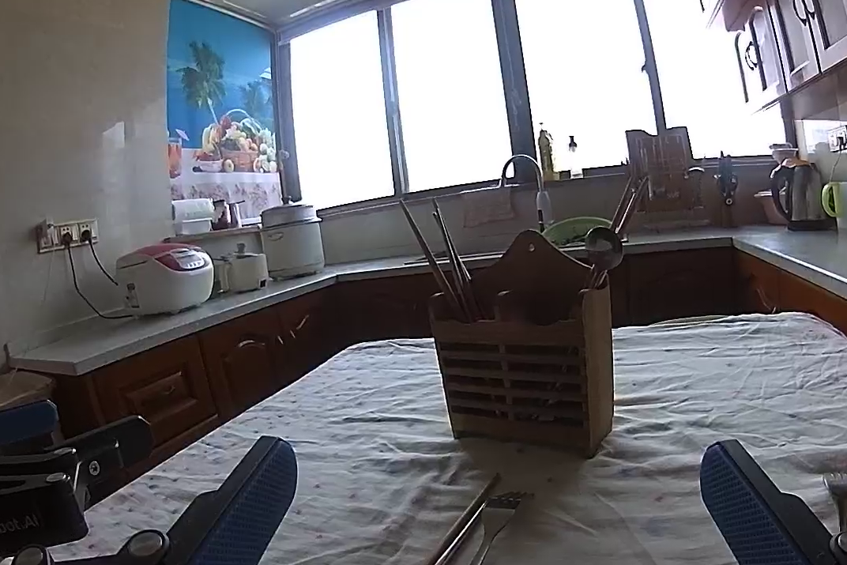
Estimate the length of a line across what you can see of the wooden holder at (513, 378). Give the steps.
True size ~ 15.3 cm
Edges: (442, 379), (611, 370)
Size in pixels = sqrt((611 - 442)**2 + (379 - 370)**2) = 169 px
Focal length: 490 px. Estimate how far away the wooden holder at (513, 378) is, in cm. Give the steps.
Depth = focal length * true size / size in pixels = 490 * 15.3 / 169 = 44.4 cm
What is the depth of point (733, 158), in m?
1.971
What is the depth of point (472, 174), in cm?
237.4
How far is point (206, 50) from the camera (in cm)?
185.9
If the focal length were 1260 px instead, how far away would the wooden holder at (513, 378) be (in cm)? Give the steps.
Depth = focal length * true size / size in pixels = 1260 * 15.3 / 169 = 114.1 cm
